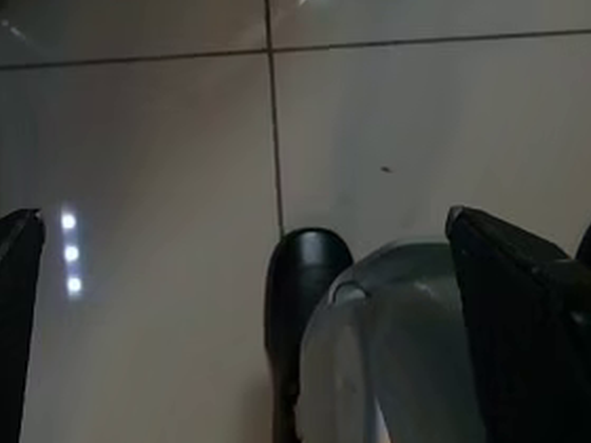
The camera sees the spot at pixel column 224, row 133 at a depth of 64.8 cm.
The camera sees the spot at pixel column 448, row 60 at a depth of 64.9 cm.
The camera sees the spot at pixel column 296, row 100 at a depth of 64.8 cm.
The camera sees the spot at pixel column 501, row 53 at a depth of 65.0 cm.
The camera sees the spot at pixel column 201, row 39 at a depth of 64.1 cm.
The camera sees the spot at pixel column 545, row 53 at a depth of 65.1 cm.
